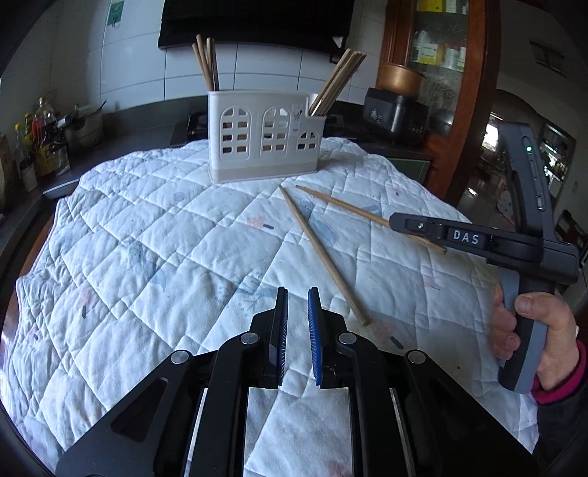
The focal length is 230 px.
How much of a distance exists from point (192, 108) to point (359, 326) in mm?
1073

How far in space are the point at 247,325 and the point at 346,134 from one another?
885mm

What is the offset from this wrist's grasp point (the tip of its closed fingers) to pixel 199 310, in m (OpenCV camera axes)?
(-0.077, 0.024, 0.032)

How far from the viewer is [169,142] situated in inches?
22.52

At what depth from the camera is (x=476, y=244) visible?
11.2 centimetres

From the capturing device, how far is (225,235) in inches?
9.44

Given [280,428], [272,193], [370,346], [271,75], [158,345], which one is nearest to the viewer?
[370,346]

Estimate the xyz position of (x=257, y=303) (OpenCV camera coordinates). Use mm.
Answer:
(-32, 54, 178)

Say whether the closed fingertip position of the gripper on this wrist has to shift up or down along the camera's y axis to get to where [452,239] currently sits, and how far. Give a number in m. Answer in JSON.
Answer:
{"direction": "up", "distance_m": 0.034}

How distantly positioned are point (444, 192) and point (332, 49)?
93.0cm

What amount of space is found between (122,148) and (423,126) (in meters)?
1.247

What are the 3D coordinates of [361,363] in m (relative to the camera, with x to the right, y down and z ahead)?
(0.022, 0.042, 0.066)

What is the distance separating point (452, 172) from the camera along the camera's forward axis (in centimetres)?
89.0

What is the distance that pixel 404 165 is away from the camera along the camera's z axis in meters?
0.879

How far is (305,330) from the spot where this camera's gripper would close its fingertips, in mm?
49

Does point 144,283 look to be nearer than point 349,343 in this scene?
No

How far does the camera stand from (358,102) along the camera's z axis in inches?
46.26

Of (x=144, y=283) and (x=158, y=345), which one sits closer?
(x=158, y=345)

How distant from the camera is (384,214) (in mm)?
321

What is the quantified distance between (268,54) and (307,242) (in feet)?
3.489

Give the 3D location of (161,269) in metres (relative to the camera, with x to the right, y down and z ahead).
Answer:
(-0.130, 0.030, 0.189)

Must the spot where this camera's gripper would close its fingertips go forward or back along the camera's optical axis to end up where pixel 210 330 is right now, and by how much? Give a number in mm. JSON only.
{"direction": "forward", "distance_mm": 21}

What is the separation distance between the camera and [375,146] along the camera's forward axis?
771mm

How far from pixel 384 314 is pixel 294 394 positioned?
4.09 inches

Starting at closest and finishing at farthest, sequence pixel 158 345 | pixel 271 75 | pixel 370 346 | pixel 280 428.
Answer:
pixel 370 346 < pixel 280 428 < pixel 158 345 < pixel 271 75

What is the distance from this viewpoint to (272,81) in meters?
0.927

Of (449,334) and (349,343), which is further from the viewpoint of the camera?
(449,334)
